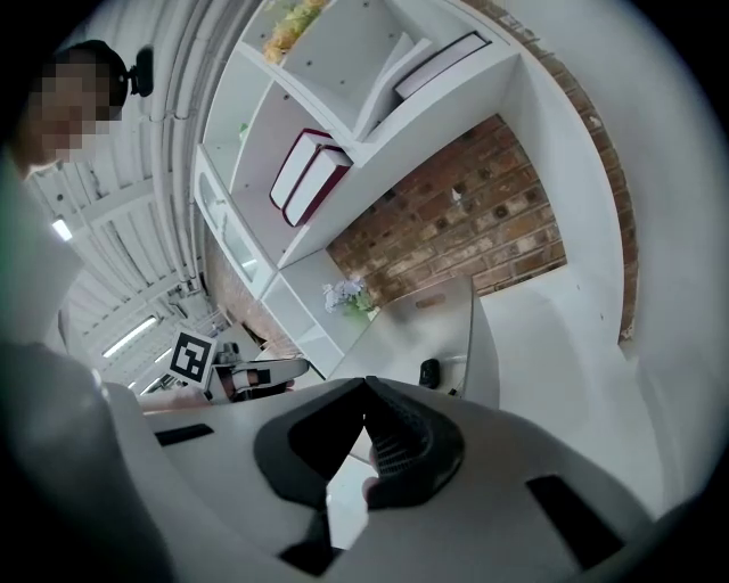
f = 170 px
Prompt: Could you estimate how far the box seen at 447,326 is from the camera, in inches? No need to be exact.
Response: 17 inches

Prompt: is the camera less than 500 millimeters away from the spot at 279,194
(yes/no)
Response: yes

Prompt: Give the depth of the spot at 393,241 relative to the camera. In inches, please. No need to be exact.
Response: 24 inches

